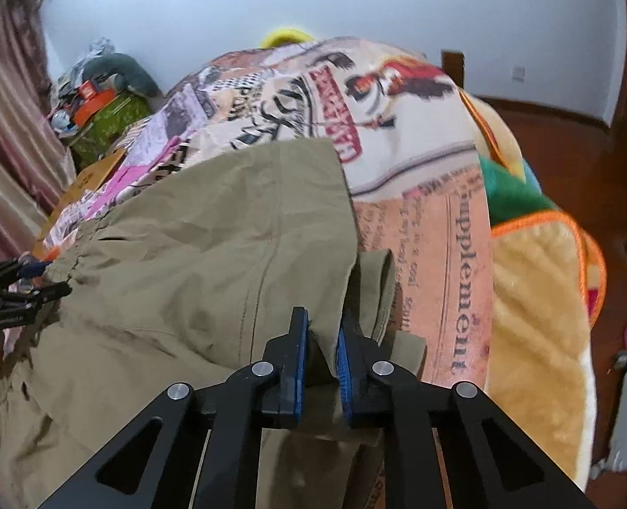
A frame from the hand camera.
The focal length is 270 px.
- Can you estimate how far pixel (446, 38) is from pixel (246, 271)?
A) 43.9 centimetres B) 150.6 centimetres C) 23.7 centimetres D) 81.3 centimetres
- B)
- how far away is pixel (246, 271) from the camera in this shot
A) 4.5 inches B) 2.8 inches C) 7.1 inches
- C)
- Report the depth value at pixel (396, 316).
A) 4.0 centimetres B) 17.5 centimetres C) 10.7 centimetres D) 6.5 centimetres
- B)
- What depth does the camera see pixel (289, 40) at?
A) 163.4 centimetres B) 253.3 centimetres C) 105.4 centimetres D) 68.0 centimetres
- C)
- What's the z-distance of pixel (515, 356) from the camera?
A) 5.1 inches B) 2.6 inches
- A)
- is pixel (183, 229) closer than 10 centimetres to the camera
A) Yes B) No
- B)
